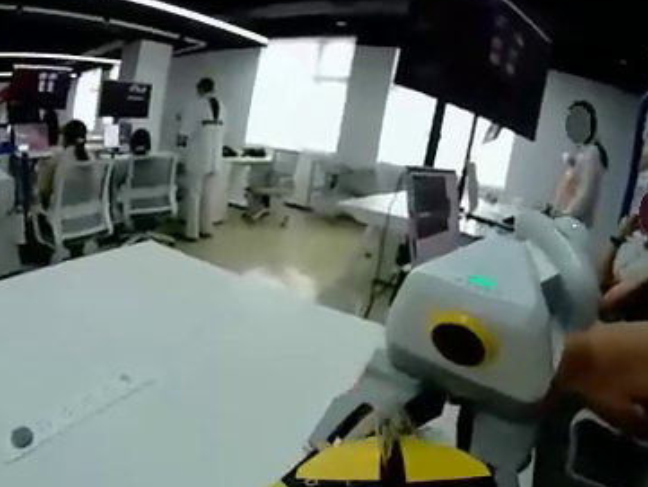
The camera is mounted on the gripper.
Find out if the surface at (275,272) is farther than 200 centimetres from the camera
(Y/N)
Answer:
Y
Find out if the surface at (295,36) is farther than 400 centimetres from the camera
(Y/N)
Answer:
Y
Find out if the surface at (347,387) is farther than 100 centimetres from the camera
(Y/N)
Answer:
N
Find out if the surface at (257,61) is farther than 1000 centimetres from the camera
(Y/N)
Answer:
N
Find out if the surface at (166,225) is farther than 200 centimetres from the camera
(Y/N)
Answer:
Y
